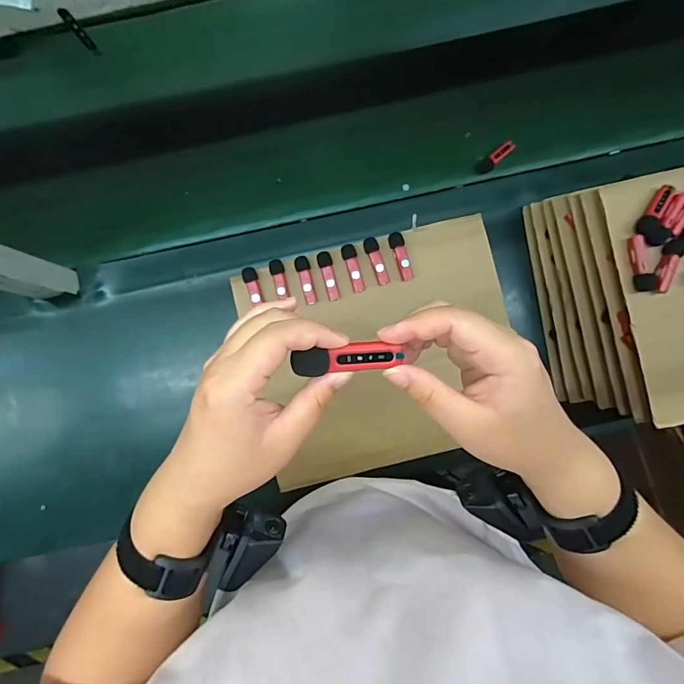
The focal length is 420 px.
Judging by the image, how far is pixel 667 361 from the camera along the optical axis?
515 millimetres

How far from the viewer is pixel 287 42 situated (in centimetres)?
72.3

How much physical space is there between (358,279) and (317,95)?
469 millimetres

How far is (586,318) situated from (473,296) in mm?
156

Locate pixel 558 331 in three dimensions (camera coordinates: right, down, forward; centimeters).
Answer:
(31.2, -1.6, 62.2)

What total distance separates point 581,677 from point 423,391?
0.481 feet

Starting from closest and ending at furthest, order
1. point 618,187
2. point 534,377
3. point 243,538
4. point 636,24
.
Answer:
1. point 534,377
2. point 243,538
3. point 618,187
4. point 636,24

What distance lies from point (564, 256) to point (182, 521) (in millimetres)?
572

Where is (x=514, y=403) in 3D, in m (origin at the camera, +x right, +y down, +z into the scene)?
(0.091, 0.032, 0.229)

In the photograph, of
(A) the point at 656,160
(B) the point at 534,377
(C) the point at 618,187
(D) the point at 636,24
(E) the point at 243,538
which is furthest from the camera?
(D) the point at 636,24

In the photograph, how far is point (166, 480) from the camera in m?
0.250

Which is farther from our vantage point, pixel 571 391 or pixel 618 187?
pixel 571 391

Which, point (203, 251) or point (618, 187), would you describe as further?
point (203, 251)

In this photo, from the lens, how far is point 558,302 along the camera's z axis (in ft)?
2.006

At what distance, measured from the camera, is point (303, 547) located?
307 mm

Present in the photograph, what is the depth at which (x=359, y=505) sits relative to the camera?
0.356 metres

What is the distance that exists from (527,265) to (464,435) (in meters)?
0.484

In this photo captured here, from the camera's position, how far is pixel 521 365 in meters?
0.224

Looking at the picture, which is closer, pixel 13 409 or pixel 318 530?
pixel 318 530

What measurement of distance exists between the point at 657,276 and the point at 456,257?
0.225 m

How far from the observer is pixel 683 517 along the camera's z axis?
787mm

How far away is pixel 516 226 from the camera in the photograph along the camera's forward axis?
647 millimetres

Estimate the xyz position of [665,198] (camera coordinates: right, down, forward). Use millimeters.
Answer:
(376, -169, 500)
